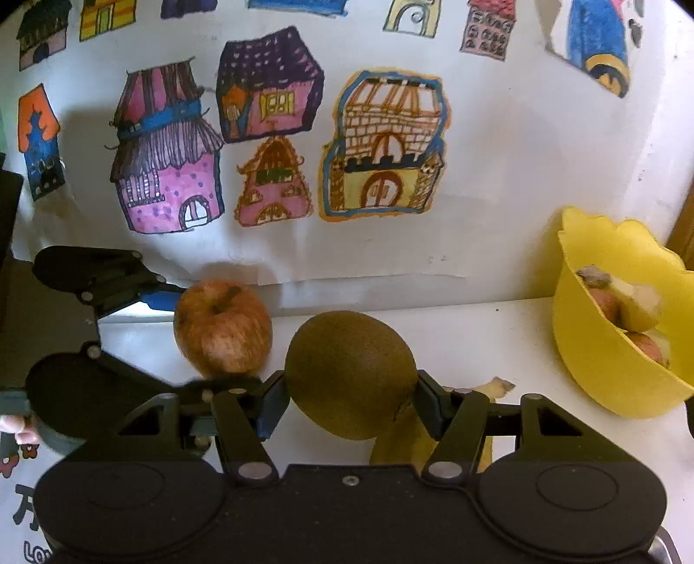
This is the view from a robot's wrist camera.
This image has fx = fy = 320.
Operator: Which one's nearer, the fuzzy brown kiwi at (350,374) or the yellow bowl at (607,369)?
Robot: the fuzzy brown kiwi
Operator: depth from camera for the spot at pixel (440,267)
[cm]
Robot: 26.7 cm
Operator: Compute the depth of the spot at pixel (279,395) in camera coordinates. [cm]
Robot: 11.6 cm
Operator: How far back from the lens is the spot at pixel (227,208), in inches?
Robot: 7.4 in
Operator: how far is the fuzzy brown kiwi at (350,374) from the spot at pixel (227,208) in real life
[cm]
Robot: 13.6 cm
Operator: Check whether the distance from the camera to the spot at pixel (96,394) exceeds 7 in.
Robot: no
